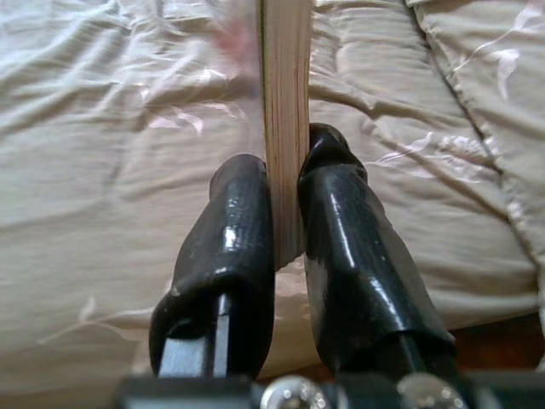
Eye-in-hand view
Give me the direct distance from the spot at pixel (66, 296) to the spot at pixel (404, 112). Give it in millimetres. About 420 millimetres apart.
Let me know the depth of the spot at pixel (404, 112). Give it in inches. 16.7 inches.
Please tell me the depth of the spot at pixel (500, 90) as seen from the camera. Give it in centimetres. Around 37.6 centimetres.
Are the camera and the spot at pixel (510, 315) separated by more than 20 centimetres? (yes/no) yes
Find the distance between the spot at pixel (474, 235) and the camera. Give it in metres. Its depth is about 0.359 metres.
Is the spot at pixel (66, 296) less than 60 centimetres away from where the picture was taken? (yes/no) yes
